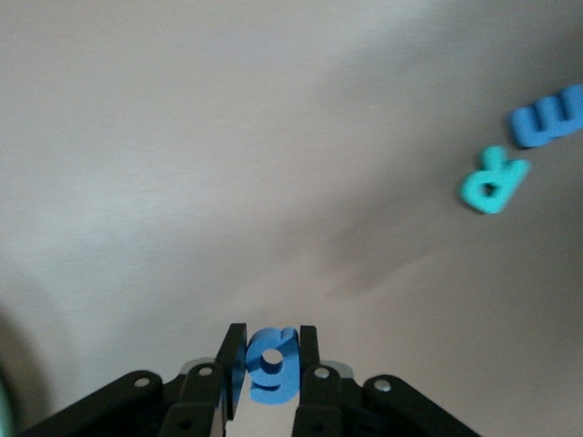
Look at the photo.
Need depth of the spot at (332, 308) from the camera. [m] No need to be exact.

0.23

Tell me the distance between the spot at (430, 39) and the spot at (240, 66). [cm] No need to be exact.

11

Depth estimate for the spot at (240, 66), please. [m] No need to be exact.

0.20

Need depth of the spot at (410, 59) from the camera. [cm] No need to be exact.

19

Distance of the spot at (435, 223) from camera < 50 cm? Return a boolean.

true

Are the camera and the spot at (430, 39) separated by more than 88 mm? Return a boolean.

true

